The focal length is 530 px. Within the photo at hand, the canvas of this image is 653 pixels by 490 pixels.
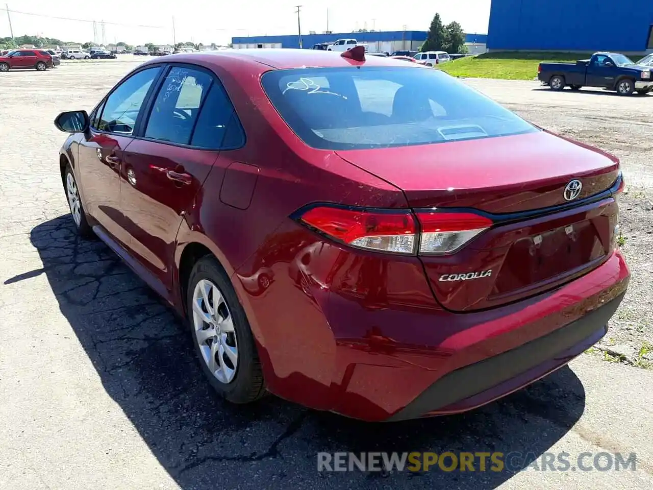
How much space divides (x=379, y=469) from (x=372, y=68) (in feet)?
7.24

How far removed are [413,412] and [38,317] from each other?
289 cm

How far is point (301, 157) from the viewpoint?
2.20 m

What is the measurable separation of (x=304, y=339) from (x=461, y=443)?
3.31 feet

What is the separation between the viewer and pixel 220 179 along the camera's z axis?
2.55 meters

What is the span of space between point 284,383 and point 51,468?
1.12 meters

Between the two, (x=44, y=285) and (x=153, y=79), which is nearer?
(x=153, y=79)

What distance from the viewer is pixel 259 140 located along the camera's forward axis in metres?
2.42

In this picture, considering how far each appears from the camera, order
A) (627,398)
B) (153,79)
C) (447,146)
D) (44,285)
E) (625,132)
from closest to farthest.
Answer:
(447,146) → (627,398) → (153,79) → (44,285) → (625,132)

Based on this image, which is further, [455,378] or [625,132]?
[625,132]

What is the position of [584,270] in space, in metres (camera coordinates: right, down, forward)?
(1.16, 0.12, 2.39)

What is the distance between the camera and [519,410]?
2744 millimetres

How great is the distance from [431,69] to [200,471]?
107 inches

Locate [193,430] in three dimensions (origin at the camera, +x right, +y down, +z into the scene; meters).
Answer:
(-0.65, 0.91, 2.61)

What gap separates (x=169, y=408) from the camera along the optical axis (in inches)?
109

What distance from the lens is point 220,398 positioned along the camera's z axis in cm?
284

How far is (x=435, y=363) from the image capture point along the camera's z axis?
193cm

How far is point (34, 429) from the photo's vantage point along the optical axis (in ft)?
8.58

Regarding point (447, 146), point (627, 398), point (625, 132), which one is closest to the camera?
point (447, 146)

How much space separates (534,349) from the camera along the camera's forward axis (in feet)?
7.14

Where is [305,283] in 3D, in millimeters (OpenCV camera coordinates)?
(-81, 148, 2049)

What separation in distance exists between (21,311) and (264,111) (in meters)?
2.54

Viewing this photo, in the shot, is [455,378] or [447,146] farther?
[447,146]
